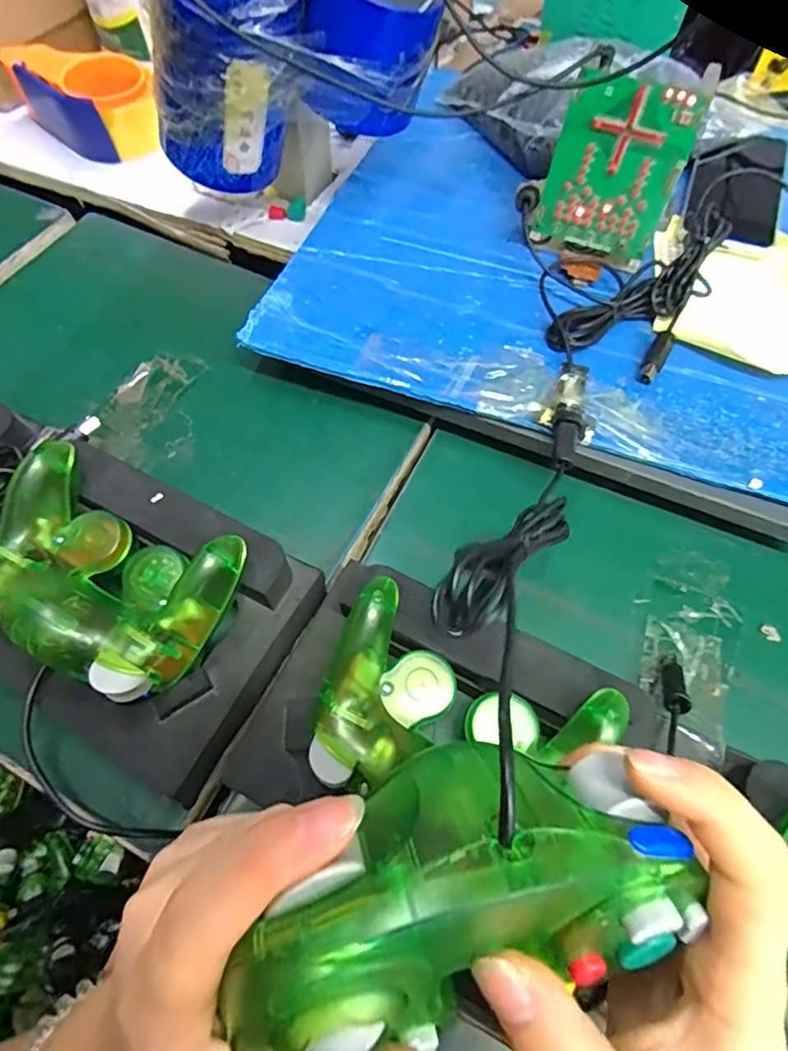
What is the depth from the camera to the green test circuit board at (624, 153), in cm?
40.2
